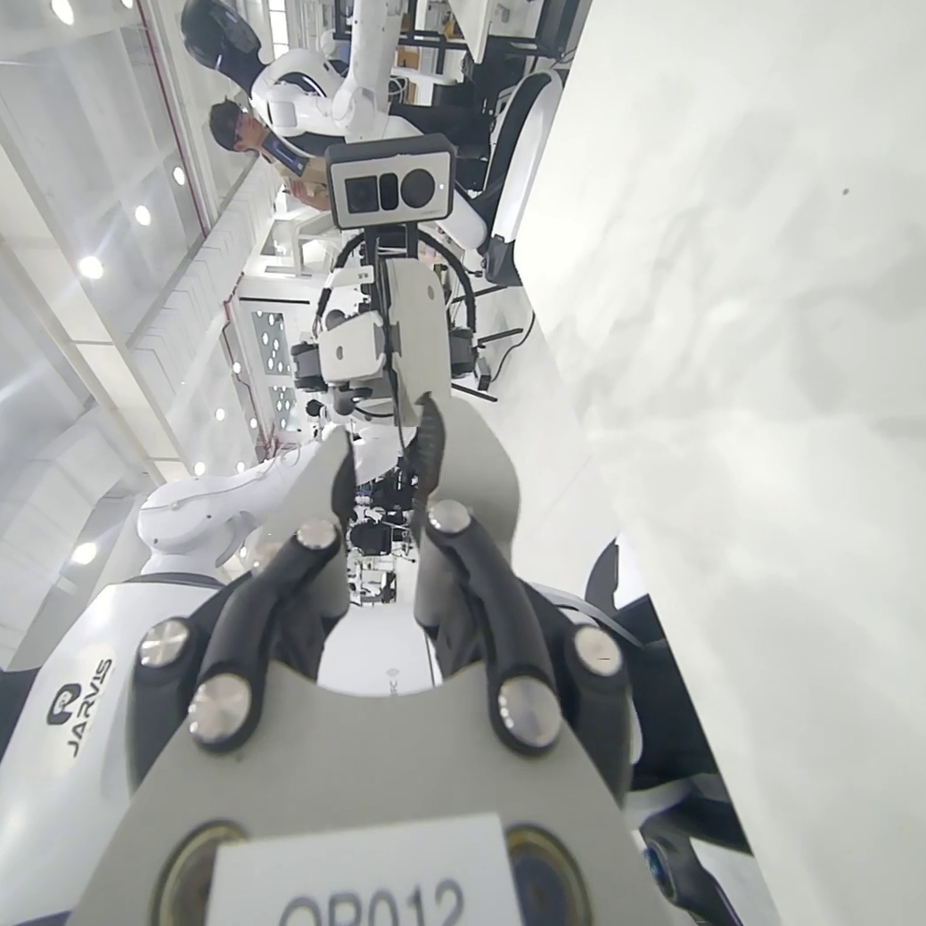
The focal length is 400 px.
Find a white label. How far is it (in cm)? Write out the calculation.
Pixel: (443, 872)
Edge pixels: (214, 869), (509, 869)
Apparent span = 509 − 214 = 295 px
True span ≈ 3.2 cm
Depth = focal length × true span ÷ apparent span = 400 × 3.2 ÷ 295 = 4.3 cm
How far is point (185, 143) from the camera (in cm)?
396.0
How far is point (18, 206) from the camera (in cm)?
245.8
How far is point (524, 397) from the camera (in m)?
2.224
